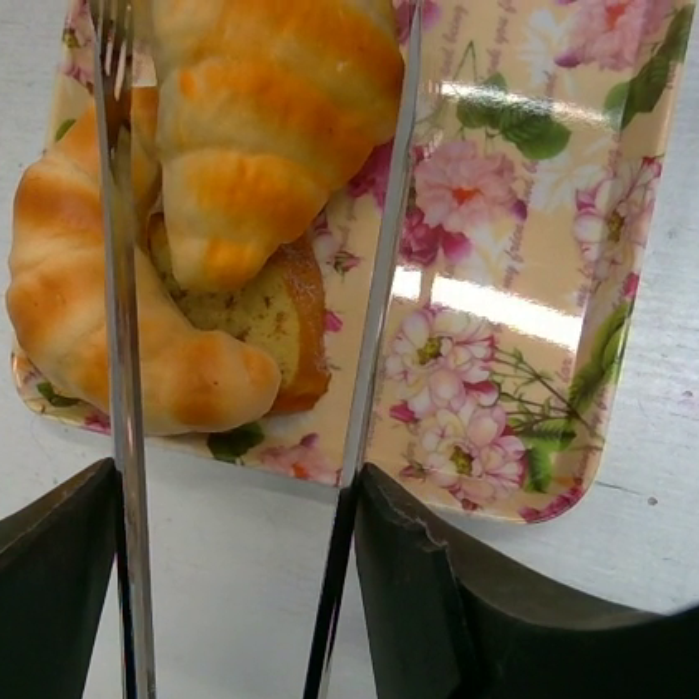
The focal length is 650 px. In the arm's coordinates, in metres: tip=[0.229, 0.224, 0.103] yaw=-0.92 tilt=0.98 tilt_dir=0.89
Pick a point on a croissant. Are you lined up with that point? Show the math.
Croissant: pixel (280, 90)
Spot straight below the gripper: (318, 467)
Gap right in the picture ≈ 0.006 m, ignoring height (the point only appears left of the landing spot because of the viewpoint)
Gap up in the picture ≈ 0.099 m
Picture right, in the arm's axes = (cos(yaw), sin(yaw)) = (cos(-0.92), sin(-0.92)) = (0.606, -0.796)
Picture up, in the arm's axes = (-sin(yaw), cos(yaw)) = (0.796, 0.606)
Move = gap right × picture right + gap up × picture up = 0.006 × (0.606, -0.796) + 0.099 × (0.796, 0.606) = (0.082, 0.055) m
Goal = tip + move = (0.229, 0.224) + (0.082, 0.055) = (0.311, 0.279) m
Distance to move = √(0.082² + 0.055²) = 0.099 m
Lined up (within 0.02 m)? 0.099 ≥ 0.02, so no
